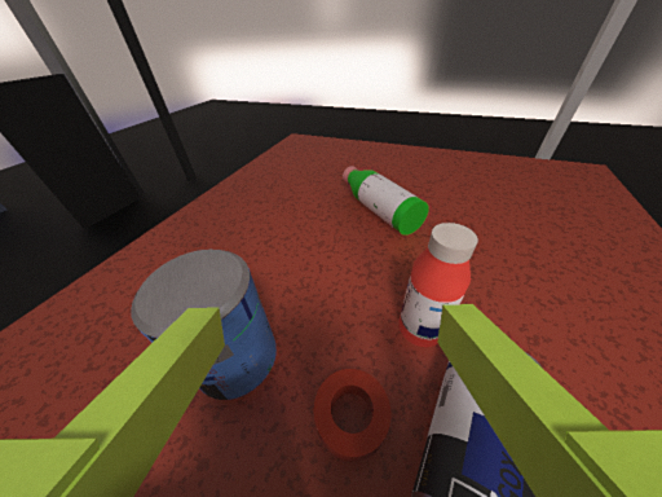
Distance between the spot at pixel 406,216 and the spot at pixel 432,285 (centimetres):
16.8
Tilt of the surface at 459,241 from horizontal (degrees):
0
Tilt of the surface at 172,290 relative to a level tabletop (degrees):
0
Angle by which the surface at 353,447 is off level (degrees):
0
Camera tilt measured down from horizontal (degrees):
42
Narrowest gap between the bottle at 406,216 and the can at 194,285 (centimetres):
20.9
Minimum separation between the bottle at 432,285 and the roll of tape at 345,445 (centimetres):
5.7
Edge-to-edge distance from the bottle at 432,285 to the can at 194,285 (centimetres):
12.3
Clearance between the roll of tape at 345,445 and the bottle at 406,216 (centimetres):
19.9
